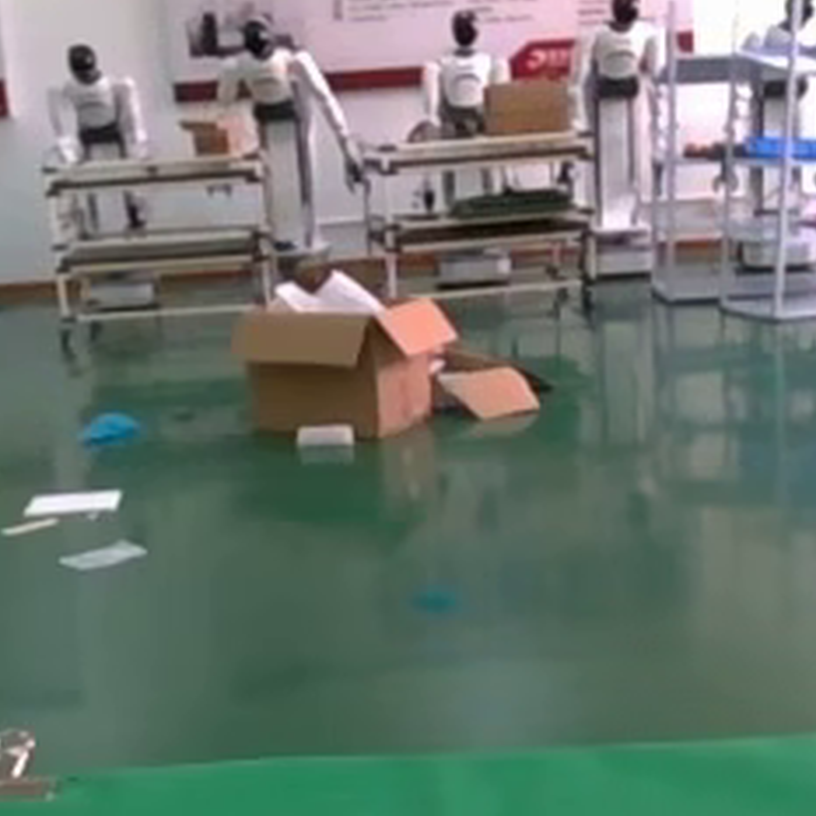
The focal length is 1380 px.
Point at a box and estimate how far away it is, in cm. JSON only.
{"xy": [320, 365], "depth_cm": 419.9}
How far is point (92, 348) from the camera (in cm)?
616.4
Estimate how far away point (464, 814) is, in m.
0.706
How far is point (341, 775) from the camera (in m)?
0.749
